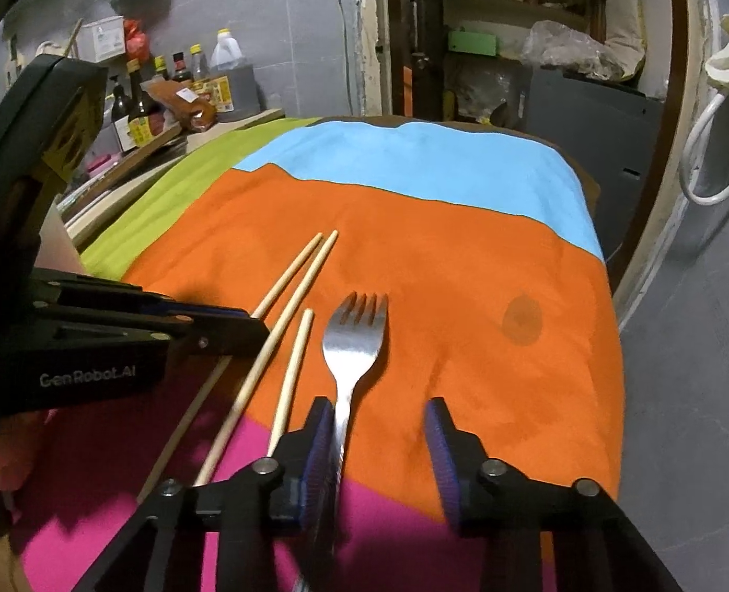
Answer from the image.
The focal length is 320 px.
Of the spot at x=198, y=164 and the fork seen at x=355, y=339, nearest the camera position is the fork seen at x=355, y=339.
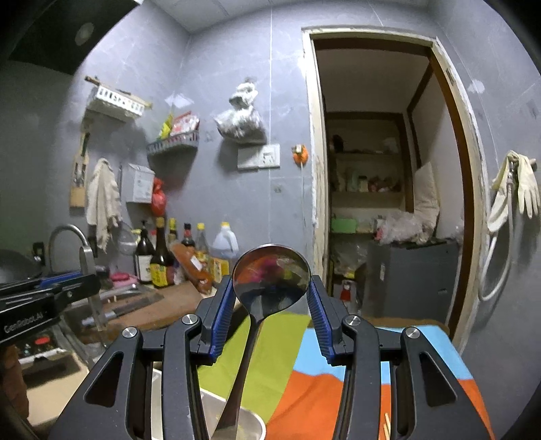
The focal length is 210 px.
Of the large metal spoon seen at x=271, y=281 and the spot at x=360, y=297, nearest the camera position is the large metal spoon seen at x=271, y=281.
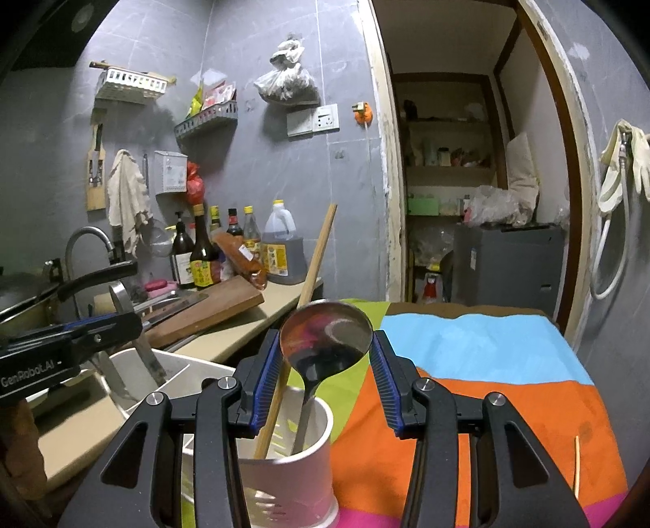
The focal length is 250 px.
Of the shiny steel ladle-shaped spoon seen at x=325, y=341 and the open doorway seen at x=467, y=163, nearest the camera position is the shiny steel ladle-shaped spoon.
